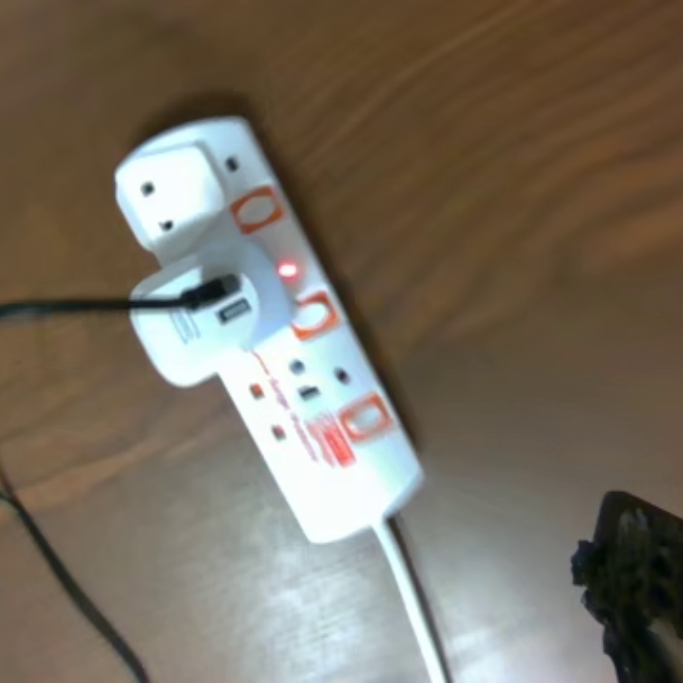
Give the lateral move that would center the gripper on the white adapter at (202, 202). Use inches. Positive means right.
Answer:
-1.0
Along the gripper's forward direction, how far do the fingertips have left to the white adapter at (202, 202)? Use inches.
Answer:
8.1
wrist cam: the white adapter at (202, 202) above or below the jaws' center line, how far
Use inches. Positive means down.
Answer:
-0.5
